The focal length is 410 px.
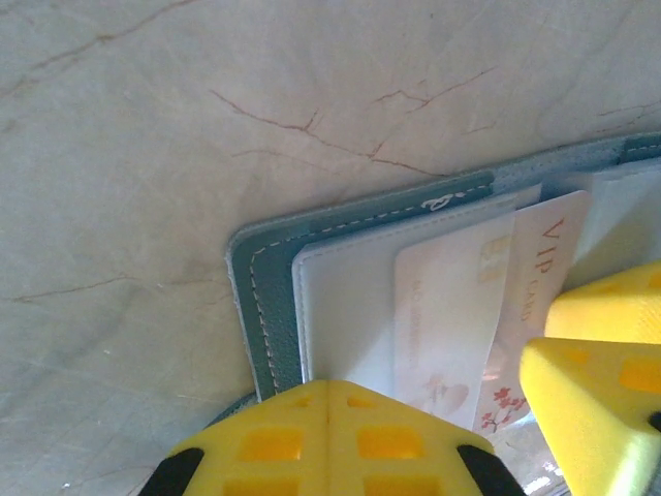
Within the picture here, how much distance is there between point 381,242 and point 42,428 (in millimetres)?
72

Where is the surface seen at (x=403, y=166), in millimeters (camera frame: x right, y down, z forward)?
(16, -16, 80)

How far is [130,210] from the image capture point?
2.45 inches

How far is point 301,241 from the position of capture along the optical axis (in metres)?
0.075

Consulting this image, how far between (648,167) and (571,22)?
0.048m

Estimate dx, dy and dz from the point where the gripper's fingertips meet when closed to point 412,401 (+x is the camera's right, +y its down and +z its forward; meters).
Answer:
(0.022, 0.005, 0.013)

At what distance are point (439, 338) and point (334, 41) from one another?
0.070 m

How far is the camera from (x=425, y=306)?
3.60 inches

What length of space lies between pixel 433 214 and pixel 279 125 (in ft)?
0.120

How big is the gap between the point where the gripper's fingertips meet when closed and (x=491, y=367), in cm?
5.1

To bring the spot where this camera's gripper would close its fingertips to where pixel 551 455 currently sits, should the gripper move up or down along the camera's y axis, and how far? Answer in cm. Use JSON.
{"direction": "down", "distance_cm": 6.8}

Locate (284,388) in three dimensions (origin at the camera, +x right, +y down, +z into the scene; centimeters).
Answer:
(-0.9, 3.1, 9.0)

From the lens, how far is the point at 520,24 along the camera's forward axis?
0.076m

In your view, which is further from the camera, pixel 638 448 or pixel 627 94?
pixel 627 94

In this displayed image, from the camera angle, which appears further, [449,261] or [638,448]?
[449,261]

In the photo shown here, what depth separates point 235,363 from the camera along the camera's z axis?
86mm

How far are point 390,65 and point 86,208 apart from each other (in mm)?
54

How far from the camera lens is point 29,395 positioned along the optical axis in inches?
2.73

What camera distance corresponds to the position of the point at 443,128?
0.080 meters

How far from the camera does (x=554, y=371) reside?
87 millimetres

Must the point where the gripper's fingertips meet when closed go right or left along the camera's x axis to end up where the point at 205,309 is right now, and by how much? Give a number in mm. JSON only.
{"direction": "left", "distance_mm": 23}

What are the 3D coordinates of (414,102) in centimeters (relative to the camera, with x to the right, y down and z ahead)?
(1.7, -2.7, 7.5)

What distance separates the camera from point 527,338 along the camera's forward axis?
0.115 m

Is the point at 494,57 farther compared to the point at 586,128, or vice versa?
the point at 586,128

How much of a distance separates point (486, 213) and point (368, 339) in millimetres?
38
